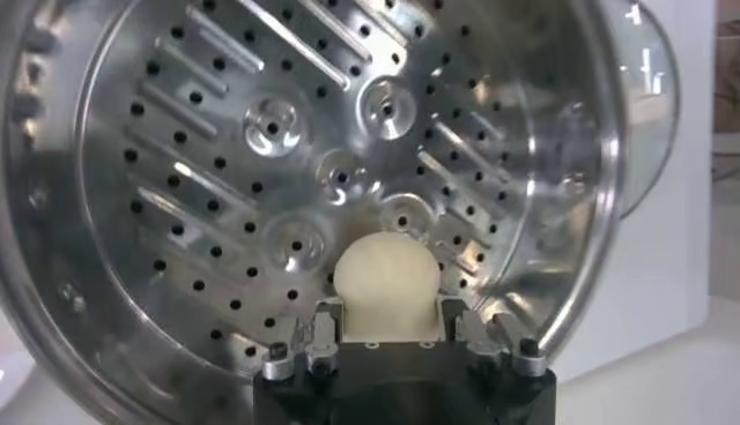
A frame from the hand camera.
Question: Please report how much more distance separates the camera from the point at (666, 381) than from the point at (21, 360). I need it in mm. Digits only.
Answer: 204

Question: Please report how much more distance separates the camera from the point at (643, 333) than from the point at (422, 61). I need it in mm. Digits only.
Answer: 298

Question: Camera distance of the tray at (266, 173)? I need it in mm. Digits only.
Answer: 228

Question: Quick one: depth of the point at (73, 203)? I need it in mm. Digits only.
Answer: 190

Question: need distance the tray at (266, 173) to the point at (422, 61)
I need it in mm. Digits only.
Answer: 122

